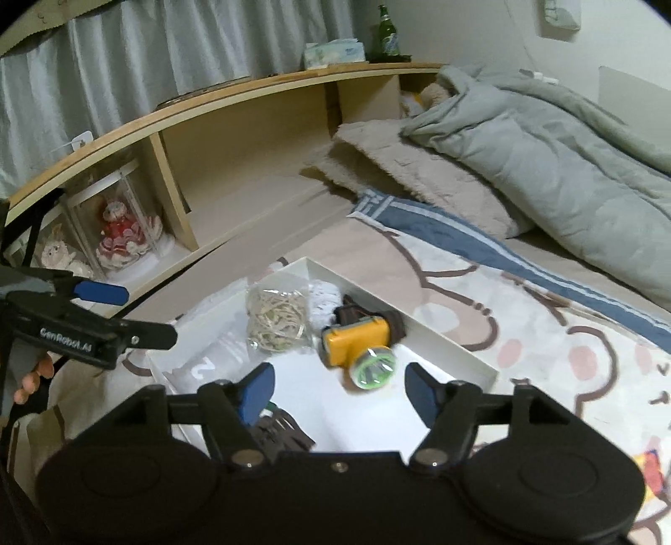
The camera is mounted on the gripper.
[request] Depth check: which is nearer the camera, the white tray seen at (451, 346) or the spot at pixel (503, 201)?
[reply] white tray seen at (451, 346)
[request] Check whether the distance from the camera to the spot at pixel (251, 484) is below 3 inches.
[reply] Yes.
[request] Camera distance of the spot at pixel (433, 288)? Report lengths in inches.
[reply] 17.6
